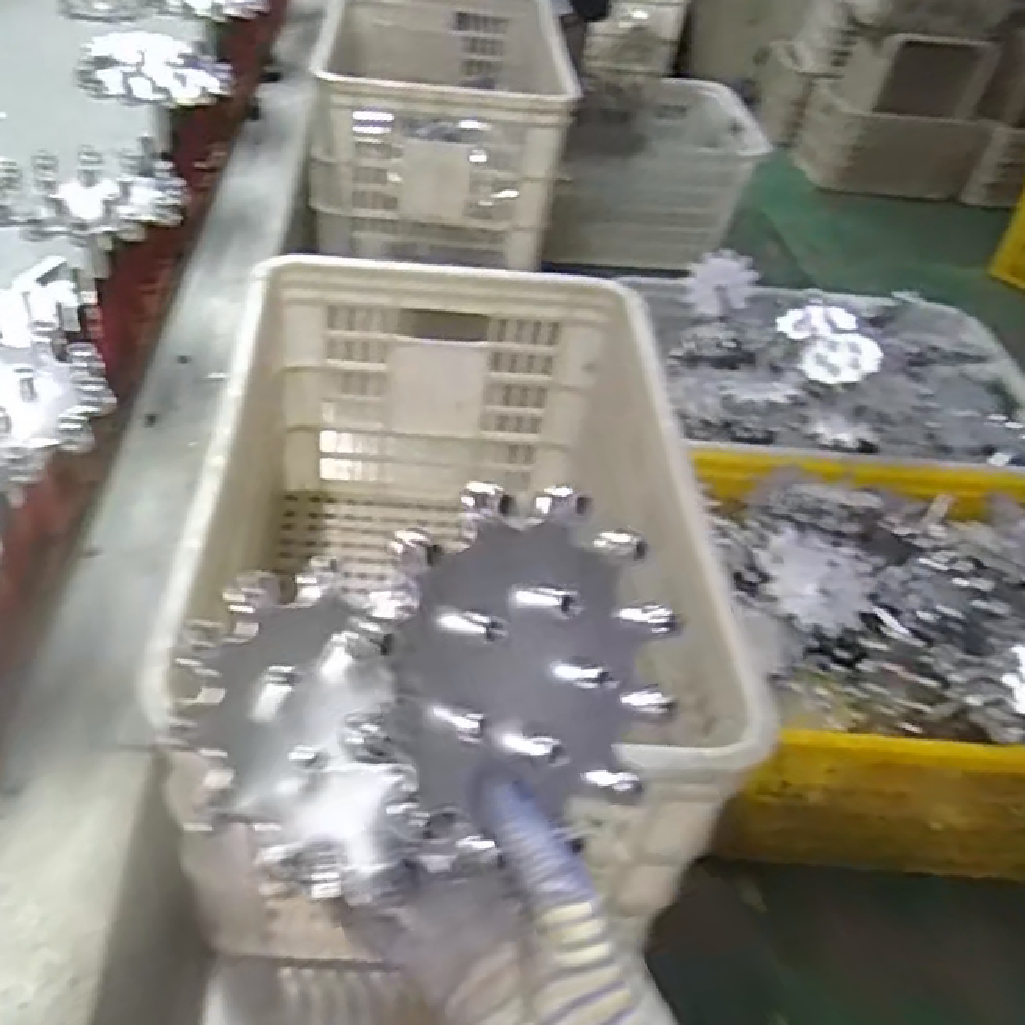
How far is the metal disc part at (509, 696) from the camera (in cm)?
37.5
